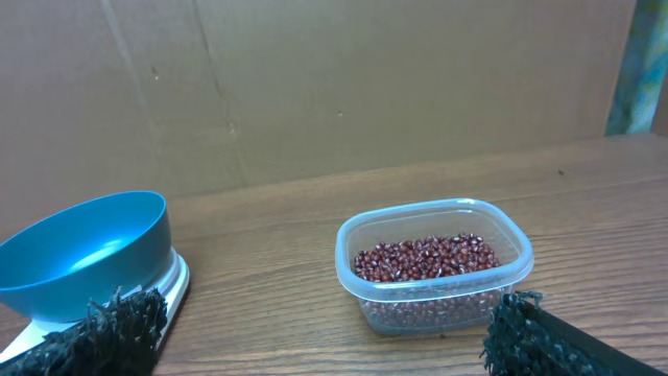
How wide does the bowl at [446, 303] measure, in millimetres? 150 millimeters
What's the depth to the bowl at [446, 303], in millimetres? 263 millimeters
From where this photo was taken, how far away is the white scale at [172, 282], in millimetres? 370 millimeters
